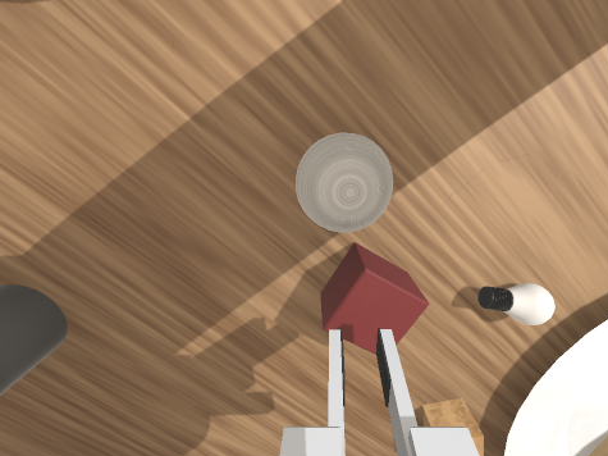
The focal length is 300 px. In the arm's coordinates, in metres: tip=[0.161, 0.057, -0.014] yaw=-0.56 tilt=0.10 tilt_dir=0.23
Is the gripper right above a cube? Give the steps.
Cube: at (370, 299)
Spot straight below the gripper: (354, 320)
Gap right in the picture: about 0.007 m
Gap up in the picture: about 0.010 m
Picture right, in the arm's axes = (cos(yaw), sin(yaw)) = (cos(-0.56), sin(-0.56)) = (0.847, -0.531)
Picture up, in the arm's axes = (-sin(yaw), cos(yaw)) = (0.531, 0.847)
Move = gap right * picture right + gap up * picture up = 0.007 * (0.847, -0.531) + 0.010 * (0.531, 0.847) = (0.011, 0.005) m
Goal = tip + move = (0.161, 0.057) + (0.011, 0.005) = (0.172, 0.062) m
Distance to move = sqrt(0.011^2 + 0.005^2) = 0.012 m
Lined up (within 0.02 m)? 0.012 < 0.02, so yes
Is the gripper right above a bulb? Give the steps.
Bulb: at (520, 302)
Spot straight below the gripper: (354, 320)
Gap right in the picture: about 0.086 m
Gap up in the picture: about -0.006 m (measured parallel to the ground, though from here the point appears above the landing spot)
Picture right, in the arm's axes = (cos(yaw), sin(yaw)) = (cos(-0.56), sin(-0.56)) = (0.847, -0.531)
Picture up, in the arm's axes = (-sin(yaw), cos(yaw)) = (0.531, 0.847)
Move = gap right * picture right + gap up * picture up = 0.086 * (0.847, -0.531) + (-0.006) * (0.531, 0.847) = (0.070, -0.051) m
Goal = tip + move = (0.161, 0.057) + (0.070, -0.051) = (0.231, 0.006) m
Distance to move = sqrt(0.070^2 + (-0.051)^2) = 0.087 m
Lined up (within 0.02 m)? 0.087 >= 0.02, so no
